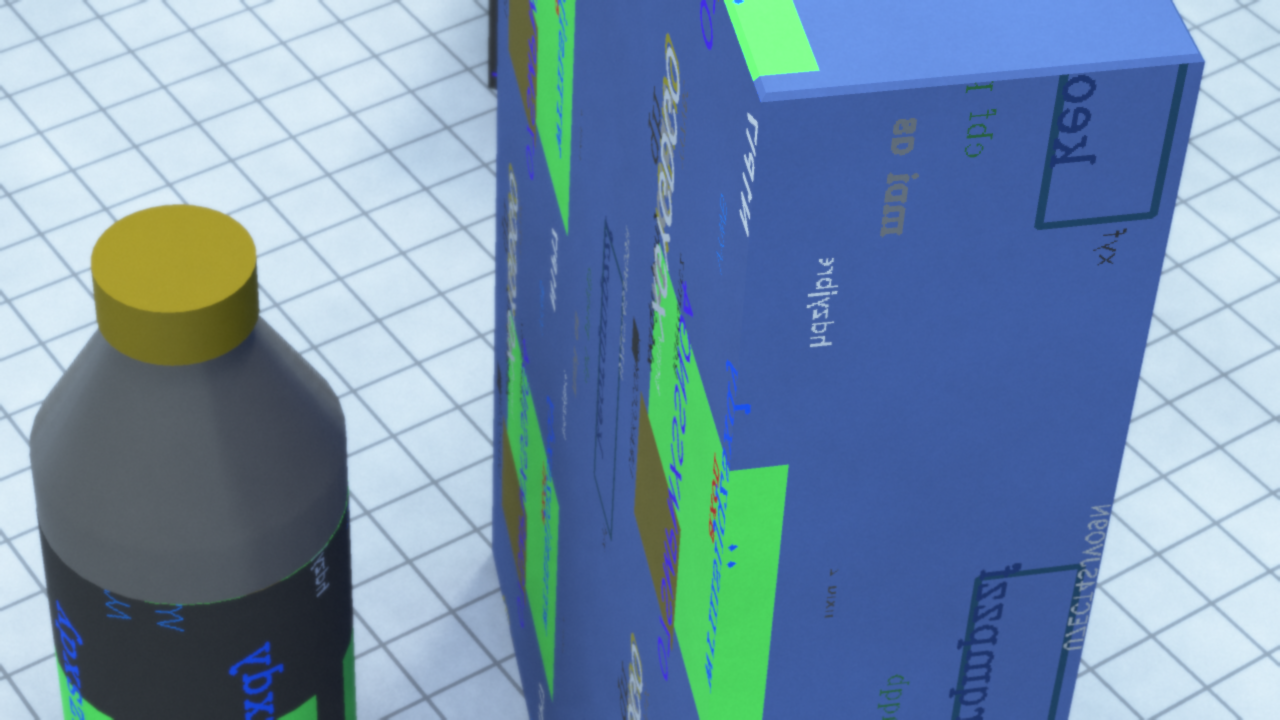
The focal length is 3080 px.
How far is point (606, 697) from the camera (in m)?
0.560
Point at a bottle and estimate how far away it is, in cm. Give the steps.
Position in the image: (193, 493)
Endpoints: (31, 469), (347, 459)
Apparent span = √((347 − 31)² + (469 − 459)²) = 316 px
Actual span ≈ 5.9 cm
Depth = focal length × actual span / apparent span = 3080 × 5.9 / 316 = 57.5 cm
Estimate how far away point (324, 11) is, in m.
0.862
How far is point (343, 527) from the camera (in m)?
0.599
